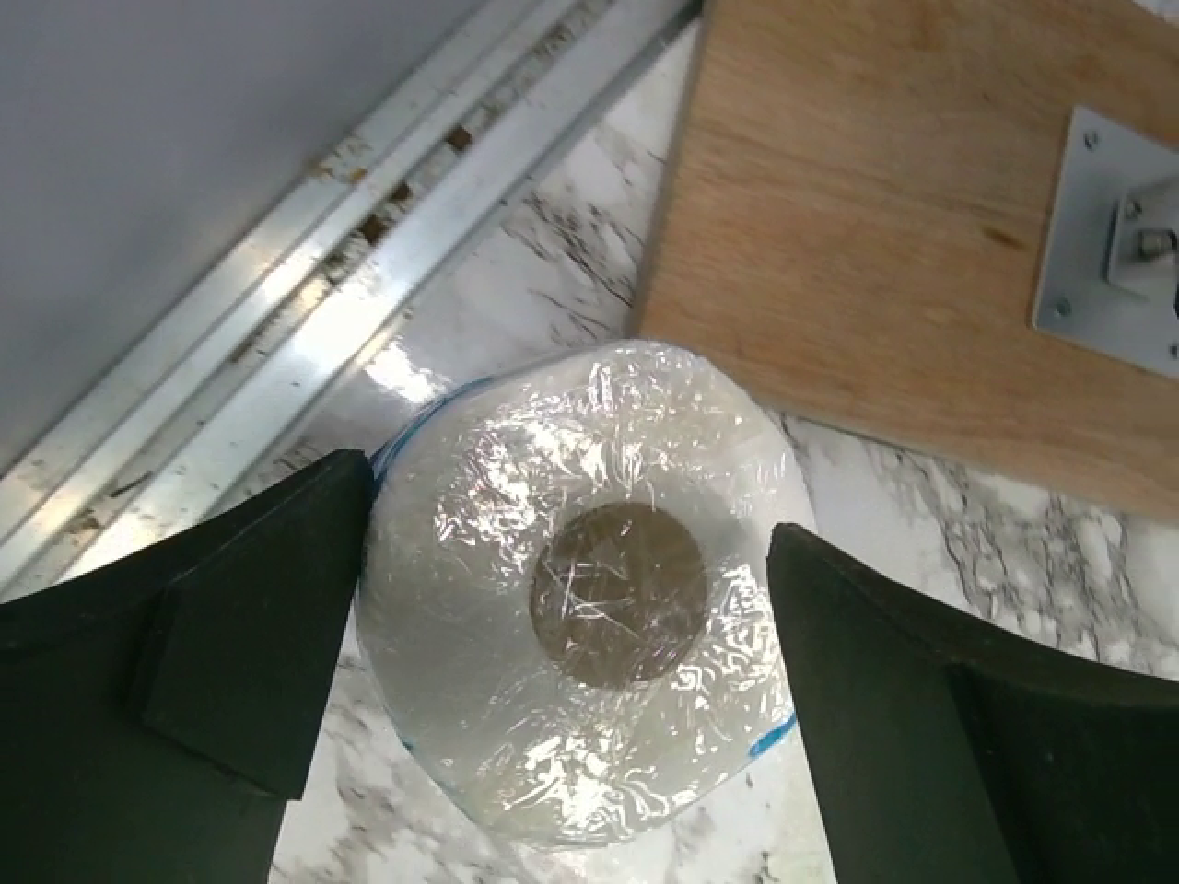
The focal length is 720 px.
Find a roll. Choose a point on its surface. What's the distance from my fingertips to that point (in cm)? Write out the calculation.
Where the fingertips would meet: at (563, 542), depth ≈ 14.9 cm
Roll: at (566, 617), depth ≈ 14.4 cm
Ahead = object depth - fingertip depth = 14.4 - 14.9 = -0.5 cm
Right of the fingertips ≈ 0.1 cm
Down from the fingertips ≈ 1.5 cm
Straight-line distance = sqrt(ahead^2 + right^2 + down^2) = sqrt((-0.5)^2 + 0.1^2 + 1.5^2) = 1.6 cm
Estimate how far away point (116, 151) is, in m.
0.160
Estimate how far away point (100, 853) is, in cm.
6.9
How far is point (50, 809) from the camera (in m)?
0.061
